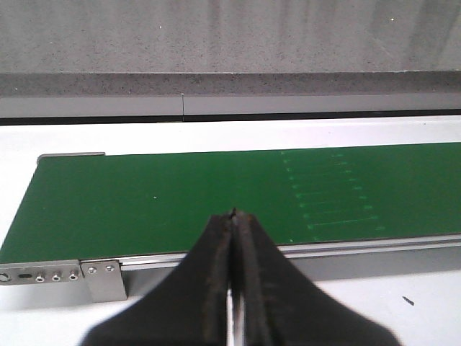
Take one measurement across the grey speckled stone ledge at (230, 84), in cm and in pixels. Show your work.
Real size ≈ 3.6 cm
Endpoints: (230, 74), (230, 95)
Size in pixels = 95 - 74 = 21 px
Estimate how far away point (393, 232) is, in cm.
36.7
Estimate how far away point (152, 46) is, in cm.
62.0
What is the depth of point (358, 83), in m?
0.602
